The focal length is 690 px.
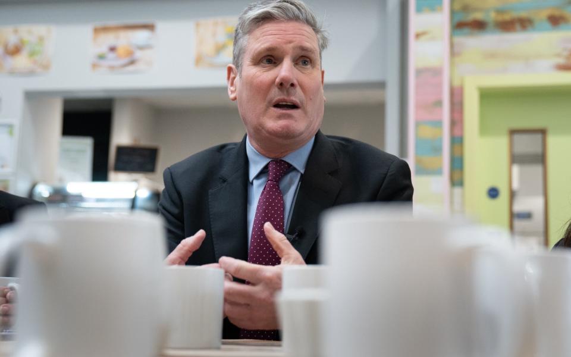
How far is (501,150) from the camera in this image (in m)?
4.21

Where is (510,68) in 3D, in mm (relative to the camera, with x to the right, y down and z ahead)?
(1380, -674, 4219)

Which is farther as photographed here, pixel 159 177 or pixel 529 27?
pixel 159 177

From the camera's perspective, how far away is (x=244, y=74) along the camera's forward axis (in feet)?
6.25

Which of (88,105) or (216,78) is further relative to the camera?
(88,105)

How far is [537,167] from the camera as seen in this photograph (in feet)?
13.6

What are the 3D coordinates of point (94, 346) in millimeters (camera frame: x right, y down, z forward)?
(-144, 127, 518)

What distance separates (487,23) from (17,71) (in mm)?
3286

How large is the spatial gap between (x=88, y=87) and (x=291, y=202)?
11.7ft

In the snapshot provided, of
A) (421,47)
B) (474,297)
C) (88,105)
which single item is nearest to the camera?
(474,297)

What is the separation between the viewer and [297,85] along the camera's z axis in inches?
69.5

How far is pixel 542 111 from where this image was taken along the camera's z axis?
4207 mm

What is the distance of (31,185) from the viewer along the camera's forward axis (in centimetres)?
507

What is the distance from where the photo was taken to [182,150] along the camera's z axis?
845cm

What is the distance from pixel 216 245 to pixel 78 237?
1.11 meters

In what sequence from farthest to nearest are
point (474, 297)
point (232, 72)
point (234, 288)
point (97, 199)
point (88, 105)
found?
point (88, 105), point (97, 199), point (232, 72), point (234, 288), point (474, 297)

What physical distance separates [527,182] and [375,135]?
4.11m

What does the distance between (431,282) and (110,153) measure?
764 centimetres

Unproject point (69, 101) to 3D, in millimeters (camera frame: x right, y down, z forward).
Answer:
(-2545, -909, 8102)

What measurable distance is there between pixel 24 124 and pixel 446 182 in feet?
10.1

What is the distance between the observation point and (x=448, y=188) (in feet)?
12.9

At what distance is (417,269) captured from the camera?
0.49m

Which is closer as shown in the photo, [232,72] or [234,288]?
[234,288]
